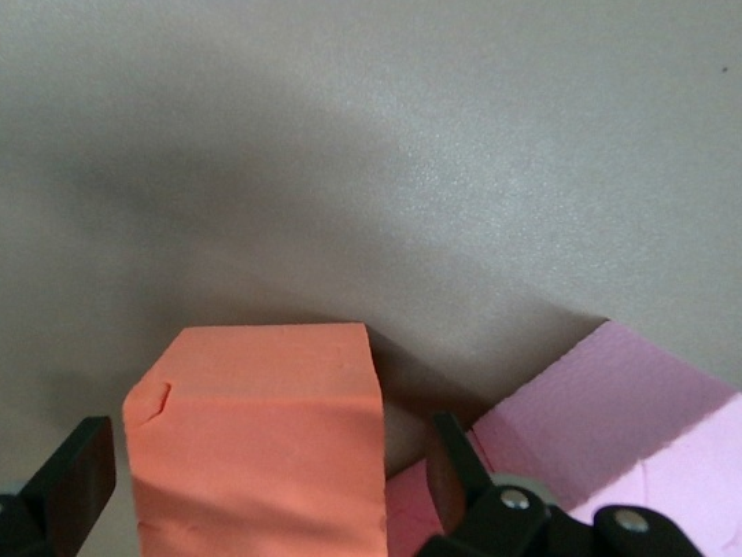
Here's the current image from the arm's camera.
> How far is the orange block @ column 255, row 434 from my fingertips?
Approx. 4.3 centimeters
